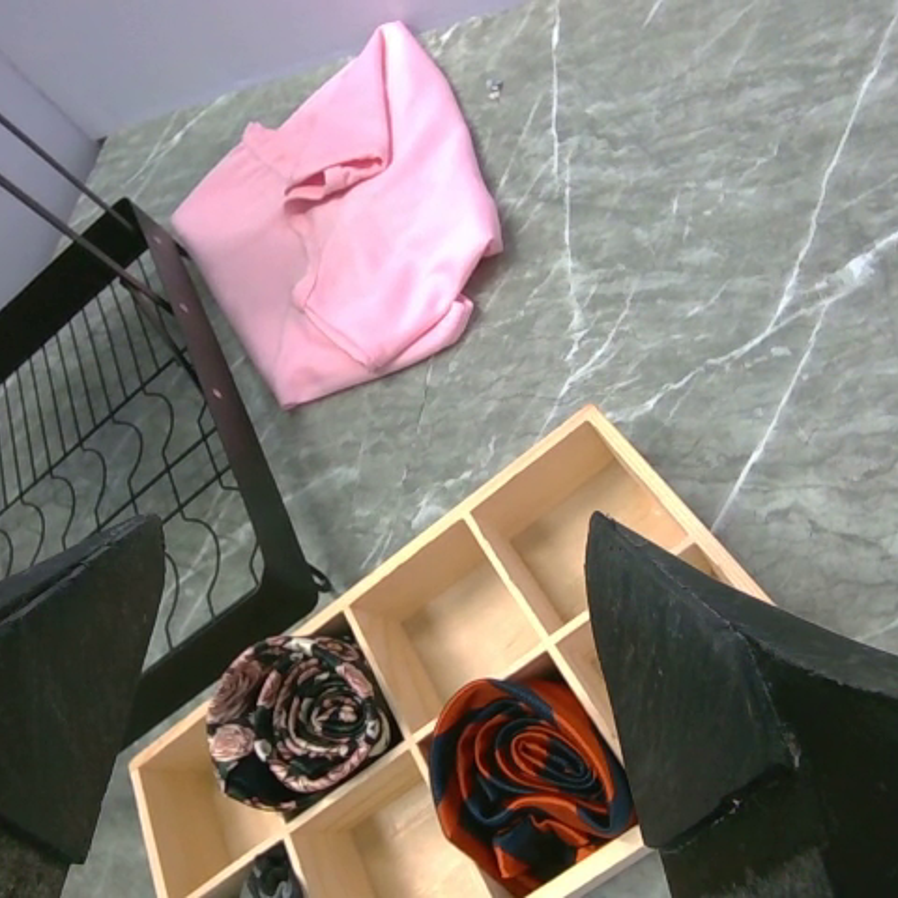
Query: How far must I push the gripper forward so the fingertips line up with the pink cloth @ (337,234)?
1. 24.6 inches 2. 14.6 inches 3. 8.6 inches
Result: 2.
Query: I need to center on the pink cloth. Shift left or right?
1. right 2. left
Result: 2.
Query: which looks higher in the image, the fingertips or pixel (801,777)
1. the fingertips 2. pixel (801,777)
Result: 1.
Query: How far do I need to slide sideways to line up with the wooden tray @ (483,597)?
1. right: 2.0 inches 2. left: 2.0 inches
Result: 1.
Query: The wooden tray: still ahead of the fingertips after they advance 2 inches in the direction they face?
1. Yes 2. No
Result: 1.
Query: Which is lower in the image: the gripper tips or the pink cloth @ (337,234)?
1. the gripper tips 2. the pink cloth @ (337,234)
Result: 1.
